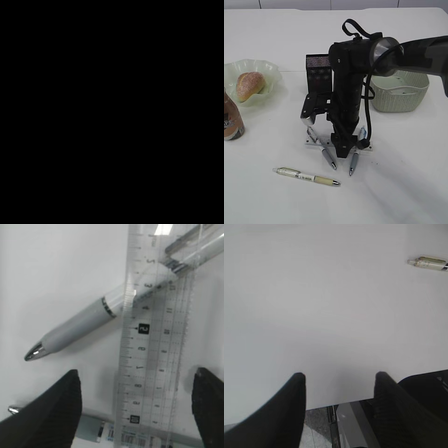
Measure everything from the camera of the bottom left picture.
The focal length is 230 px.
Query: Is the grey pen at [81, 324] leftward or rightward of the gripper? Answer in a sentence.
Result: Aligning the TCP with the grey pen at [81, 324] requires a shift to the left.
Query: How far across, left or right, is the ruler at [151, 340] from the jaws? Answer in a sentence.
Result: The lateral move that lines the hand up with the ruler at [151, 340] is 8 mm to the right.
